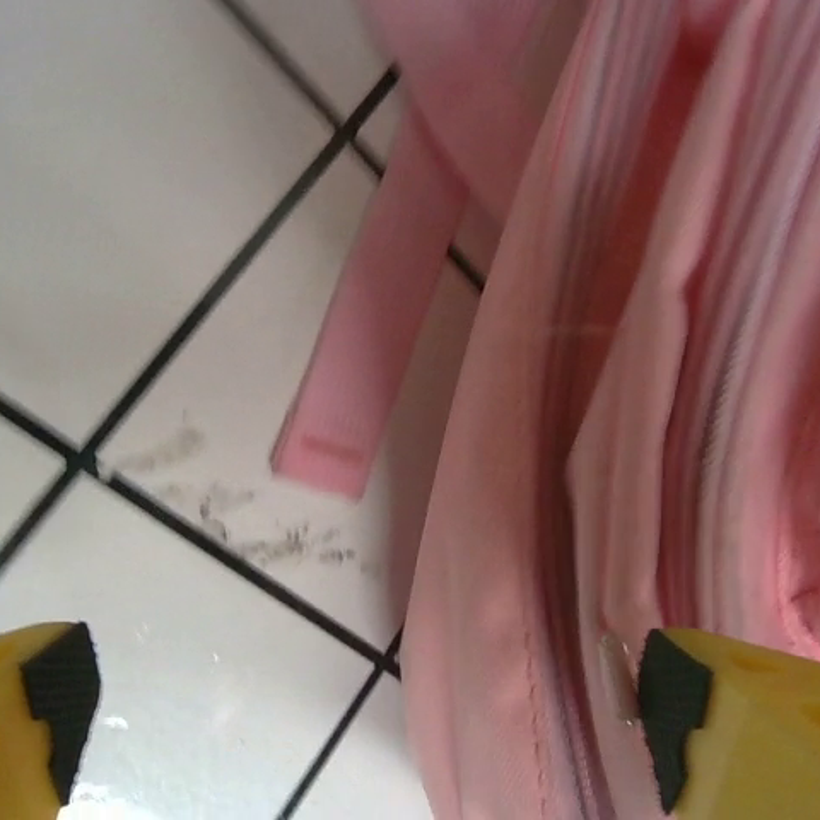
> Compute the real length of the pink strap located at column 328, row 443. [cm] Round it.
9
